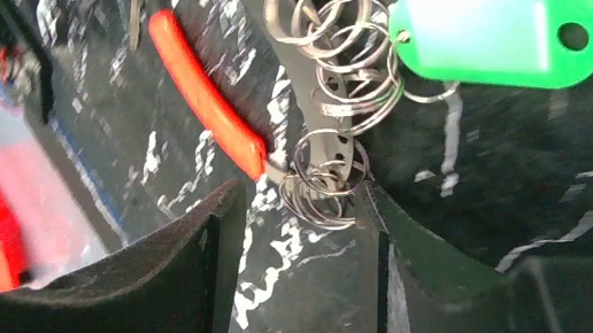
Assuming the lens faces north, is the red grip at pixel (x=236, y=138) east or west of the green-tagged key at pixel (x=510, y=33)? west
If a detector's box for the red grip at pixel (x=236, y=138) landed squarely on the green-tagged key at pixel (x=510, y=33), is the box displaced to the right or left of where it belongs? right
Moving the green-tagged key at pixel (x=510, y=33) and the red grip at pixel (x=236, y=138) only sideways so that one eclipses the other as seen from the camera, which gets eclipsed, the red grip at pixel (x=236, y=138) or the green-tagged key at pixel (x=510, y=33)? the red grip
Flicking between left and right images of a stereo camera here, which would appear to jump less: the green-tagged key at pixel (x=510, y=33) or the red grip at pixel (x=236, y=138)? the red grip
